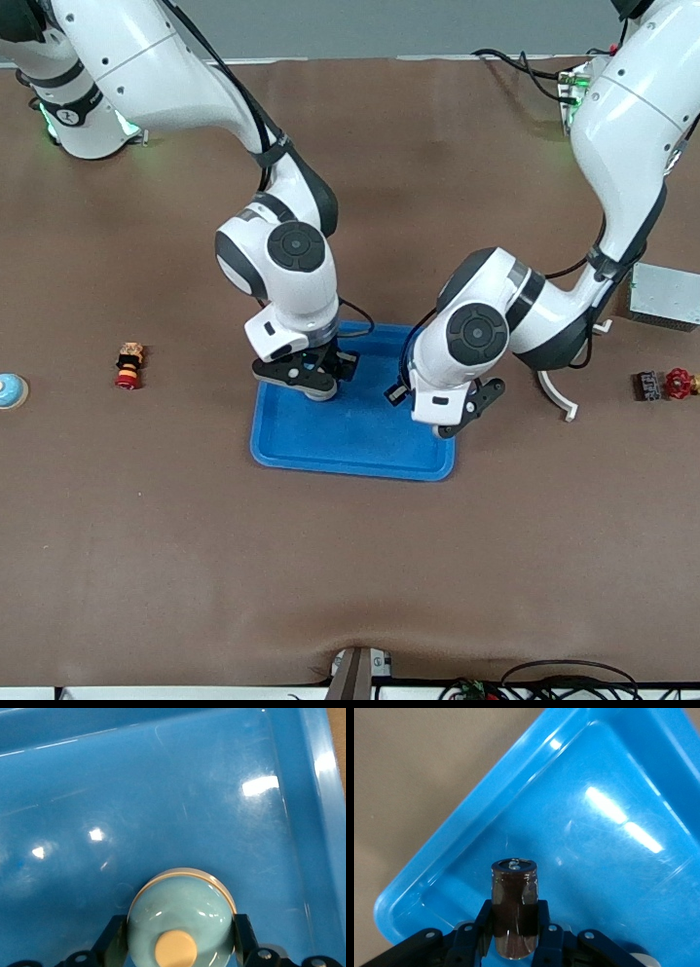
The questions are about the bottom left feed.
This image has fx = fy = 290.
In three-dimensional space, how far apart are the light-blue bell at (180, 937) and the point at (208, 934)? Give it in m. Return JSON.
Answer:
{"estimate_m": 0.014}
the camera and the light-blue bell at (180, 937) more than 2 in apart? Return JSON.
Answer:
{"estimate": true}
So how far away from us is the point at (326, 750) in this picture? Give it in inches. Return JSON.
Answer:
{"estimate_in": 5.7}
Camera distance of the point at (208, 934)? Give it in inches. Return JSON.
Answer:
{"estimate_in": 5.5}
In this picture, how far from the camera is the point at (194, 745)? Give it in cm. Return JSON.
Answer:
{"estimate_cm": 18.4}
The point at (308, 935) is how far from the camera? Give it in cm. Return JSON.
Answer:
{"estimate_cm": 17.6}
